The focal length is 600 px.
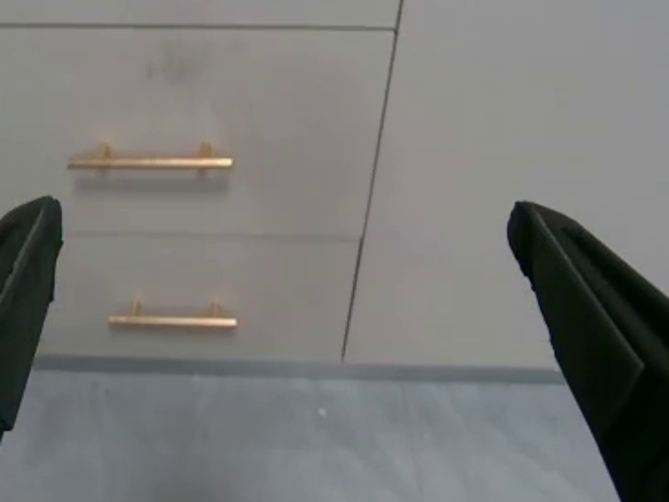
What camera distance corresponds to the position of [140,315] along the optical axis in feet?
2.389

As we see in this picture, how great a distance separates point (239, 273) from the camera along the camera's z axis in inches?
26.89

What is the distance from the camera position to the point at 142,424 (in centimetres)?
81.7

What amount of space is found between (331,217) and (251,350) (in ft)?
0.874

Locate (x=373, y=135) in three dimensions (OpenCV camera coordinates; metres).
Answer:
(0.034, -0.107, 0.556)

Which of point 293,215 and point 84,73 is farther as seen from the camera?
point 293,215

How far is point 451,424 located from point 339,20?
596 mm

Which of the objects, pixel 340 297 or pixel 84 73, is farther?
pixel 340 297

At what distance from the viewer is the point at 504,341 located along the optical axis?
823 millimetres

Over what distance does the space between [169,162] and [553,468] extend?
643 millimetres

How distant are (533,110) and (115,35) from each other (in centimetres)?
36.9

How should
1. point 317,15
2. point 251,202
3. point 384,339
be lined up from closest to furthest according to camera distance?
1. point 317,15
2. point 251,202
3. point 384,339

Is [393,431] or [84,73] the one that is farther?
[393,431]

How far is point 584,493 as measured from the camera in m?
0.816

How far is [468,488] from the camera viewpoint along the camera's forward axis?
31.65 inches

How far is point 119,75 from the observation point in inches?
19.04

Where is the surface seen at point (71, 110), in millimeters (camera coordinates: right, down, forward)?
(-237, -127, 504)

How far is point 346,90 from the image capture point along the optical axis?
0.518 metres

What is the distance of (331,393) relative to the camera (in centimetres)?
87.5

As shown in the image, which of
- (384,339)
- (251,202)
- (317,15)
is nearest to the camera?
(317,15)

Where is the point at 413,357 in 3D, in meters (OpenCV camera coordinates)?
(0.103, 0.144, 0.835)

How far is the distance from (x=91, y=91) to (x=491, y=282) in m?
0.491

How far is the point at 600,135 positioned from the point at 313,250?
299 millimetres
